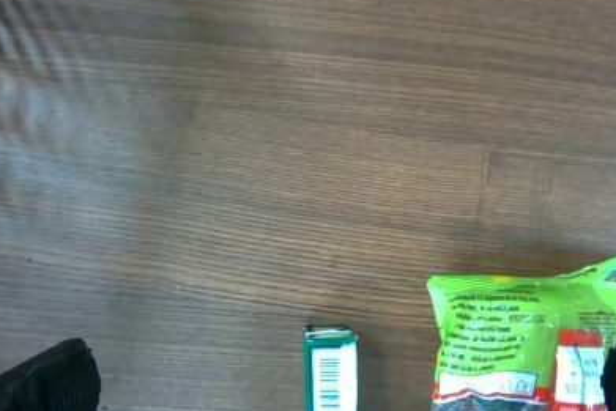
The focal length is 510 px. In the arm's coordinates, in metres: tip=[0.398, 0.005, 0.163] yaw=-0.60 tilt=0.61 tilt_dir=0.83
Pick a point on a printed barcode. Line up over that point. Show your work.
Printed barcode: at (330, 362)
Spot straight below the gripper: (319, 296)
Offset right in the picture ≈ 0.004 m
Offset up in the picture ≈ -0.027 m
Picture right, in the arm's axes = (cos(yaw), sin(yaw)) = (cos(-0.60), sin(-0.60)) = (0.825, -0.565)
Picture up, in the arm's axes = (-sin(yaw), cos(yaw)) = (0.565, 0.825)
Move = offset right × picture right + offset up × picture up = 0.004 × (0.825, -0.565) + (-0.027) × (0.565, 0.825) = (-0.012, -0.025) m
Target = tip + move = (0.398, 0.005) + (-0.012, -0.025) = (0.386, -0.020) m
Length of the move = √((-0.012)² + (-0.025)²) = 0.028 m
Lined up already (within 0.02 m)? 0.028 ≥ 0.02, so no
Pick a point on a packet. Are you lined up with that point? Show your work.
Packet: at (504, 315)
Spot straight below the gripper: (319, 296)
Offset right in the picture ≈ 0.086 m
Offset up in the picture ≈ -0.005 m
Picture right, in the arm's axes = (cos(yaw), sin(yaw)) = (cos(-0.60), sin(-0.60)) = (0.825, -0.565)
Picture up, in the arm's axes = (-sin(yaw), cos(yaw)) = (0.565, 0.825)
Move = offset right × picture right + offset up × picture up = 0.086 × (0.825, -0.565) + (-0.005) × (0.565, 0.825) = (0.068, -0.053) m
Target = tip + move = (0.398, 0.005) + (0.068, -0.053) = (0.466, -0.048) m
Length of the move = √(0.068² + (-0.053)²) = 0.086 m
Lined up (within 0.02 m)? 0.086 ≥ 0.02, so no
